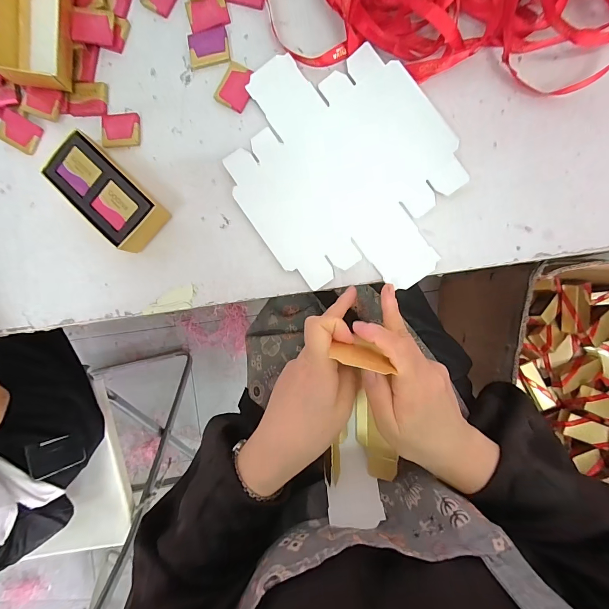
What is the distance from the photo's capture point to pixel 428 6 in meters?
0.27

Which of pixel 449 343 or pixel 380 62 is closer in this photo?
pixel 380 62

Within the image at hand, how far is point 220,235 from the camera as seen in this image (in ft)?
1.09

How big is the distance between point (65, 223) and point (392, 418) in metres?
0.38

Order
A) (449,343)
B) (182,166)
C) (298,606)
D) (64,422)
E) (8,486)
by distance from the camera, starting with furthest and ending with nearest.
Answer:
1. (64,422)
2. (8,486)
3. (449,343)
4. (182,166)
5. (298,606)

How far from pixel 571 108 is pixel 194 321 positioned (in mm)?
1052

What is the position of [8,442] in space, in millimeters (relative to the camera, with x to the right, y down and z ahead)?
(-470, 219, 524)

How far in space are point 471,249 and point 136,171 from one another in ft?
1.11

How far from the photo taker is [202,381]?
112.5 centimetres

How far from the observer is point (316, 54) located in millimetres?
311

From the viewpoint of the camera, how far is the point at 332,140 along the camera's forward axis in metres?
0.31

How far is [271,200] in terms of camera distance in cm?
32.1

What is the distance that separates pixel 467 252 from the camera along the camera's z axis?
0.985 ft

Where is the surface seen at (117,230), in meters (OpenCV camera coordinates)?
(-0.175, -0.070, 0.309)

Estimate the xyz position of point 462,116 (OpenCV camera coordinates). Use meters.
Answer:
(0.145, -0.172, 0.302)

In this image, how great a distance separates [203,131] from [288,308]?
26.2cm

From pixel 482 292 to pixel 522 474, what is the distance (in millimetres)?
457

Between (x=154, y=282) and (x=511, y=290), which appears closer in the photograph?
(x=154, y=282)

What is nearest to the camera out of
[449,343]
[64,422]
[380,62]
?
[380,62]

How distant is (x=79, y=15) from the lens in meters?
0.33

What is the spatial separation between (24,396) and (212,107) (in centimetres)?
56.2

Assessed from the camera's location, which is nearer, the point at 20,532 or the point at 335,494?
the point at 335,494

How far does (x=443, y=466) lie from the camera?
0.873 ft
